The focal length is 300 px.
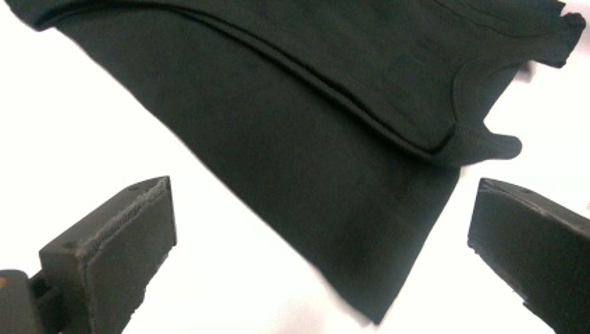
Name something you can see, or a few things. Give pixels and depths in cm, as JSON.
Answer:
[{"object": "white tabletop", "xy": [105, 139], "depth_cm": 14.1}]

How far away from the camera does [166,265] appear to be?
4.67 inches

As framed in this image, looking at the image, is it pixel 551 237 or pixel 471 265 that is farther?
pixel 471 265

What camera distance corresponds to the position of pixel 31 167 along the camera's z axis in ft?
0.42

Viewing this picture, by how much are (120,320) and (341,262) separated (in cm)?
8.7

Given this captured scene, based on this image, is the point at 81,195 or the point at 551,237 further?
the point at 81,195

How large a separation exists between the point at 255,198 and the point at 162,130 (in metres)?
0.06

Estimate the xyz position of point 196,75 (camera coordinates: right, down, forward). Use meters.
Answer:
(-0.055, -0.051, 0.168)

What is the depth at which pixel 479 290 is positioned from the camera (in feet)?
0.45

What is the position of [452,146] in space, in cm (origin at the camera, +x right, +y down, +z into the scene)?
(7.4, -1.0, 14.1)

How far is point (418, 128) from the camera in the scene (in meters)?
0.18

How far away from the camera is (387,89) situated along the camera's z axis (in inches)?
7.56

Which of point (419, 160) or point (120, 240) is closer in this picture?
point (120, 240)

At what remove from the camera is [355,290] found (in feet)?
0.41

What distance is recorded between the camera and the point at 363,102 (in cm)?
17.6

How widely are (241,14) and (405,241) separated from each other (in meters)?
0.17

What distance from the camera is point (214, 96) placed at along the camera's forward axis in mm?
163

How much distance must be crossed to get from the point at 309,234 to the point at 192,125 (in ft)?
0.26
